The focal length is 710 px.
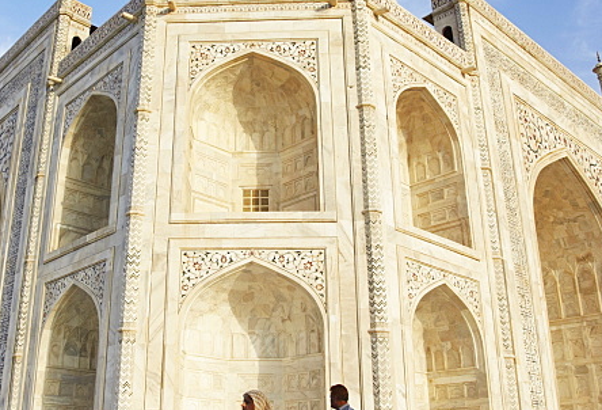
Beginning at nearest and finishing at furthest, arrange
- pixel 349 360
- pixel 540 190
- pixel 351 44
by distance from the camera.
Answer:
1. pixel 349 360
2. pixel 351 44
3. pixel 540 190

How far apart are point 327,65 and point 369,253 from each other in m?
4.16

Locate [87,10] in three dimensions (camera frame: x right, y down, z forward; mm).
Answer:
(-5766, -5254, 18580)

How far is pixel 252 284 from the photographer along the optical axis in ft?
43.7

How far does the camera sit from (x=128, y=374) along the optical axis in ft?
38.8

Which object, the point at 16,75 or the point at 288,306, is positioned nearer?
the point at 288,306

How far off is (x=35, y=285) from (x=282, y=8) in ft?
26.5

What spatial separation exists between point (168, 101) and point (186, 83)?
56cm

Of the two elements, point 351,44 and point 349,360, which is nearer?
point 349,360

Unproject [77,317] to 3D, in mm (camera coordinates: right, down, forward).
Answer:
(-4903, 2452, 14946)

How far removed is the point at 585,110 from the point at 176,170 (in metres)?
14.2

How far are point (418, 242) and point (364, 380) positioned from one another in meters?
3.23

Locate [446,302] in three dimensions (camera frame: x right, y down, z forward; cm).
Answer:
(287, 196, 1478)

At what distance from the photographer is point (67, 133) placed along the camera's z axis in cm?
1630

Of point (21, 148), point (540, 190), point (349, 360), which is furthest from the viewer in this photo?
point (540, 190)

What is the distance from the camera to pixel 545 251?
74.5 feet

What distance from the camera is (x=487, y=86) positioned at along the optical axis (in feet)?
59.0

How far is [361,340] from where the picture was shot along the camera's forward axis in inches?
482

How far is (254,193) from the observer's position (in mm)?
15633

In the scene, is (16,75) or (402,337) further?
(16,75)

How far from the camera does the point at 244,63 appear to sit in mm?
15062

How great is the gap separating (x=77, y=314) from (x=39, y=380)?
5.41 ft

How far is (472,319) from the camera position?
14671 mm
